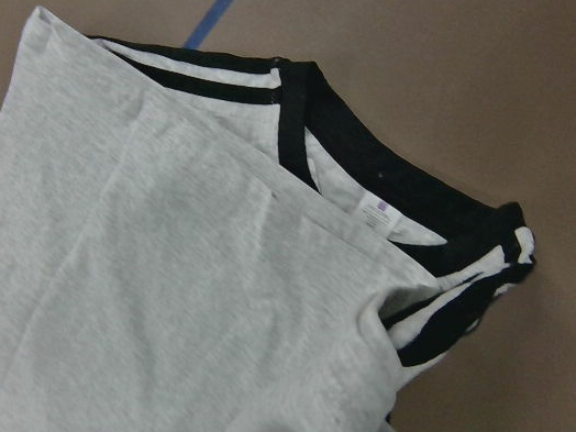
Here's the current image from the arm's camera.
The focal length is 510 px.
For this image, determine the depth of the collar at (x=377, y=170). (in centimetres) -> That's 31.5cm.
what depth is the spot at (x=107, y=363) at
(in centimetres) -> Approximately 35.9cm.
